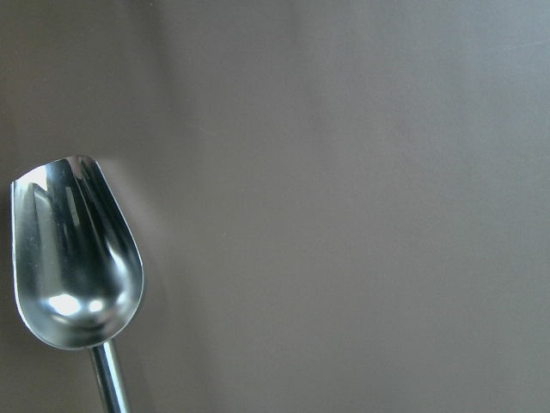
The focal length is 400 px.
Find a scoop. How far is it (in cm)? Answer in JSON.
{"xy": [77, 259], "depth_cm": 31.0}
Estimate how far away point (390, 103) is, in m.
0.33
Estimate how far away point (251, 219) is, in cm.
33.7
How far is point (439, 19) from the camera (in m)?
0.33
